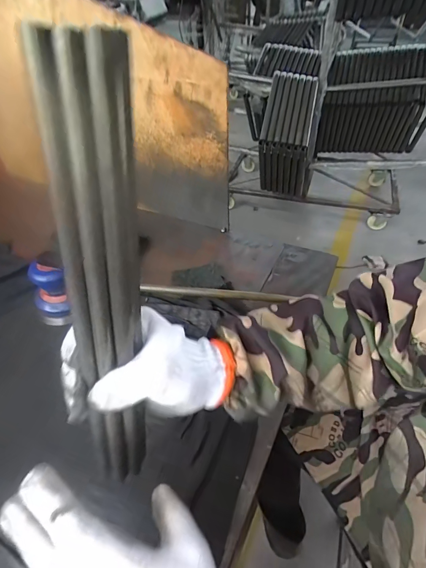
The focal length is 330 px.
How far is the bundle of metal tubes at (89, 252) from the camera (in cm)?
24.0
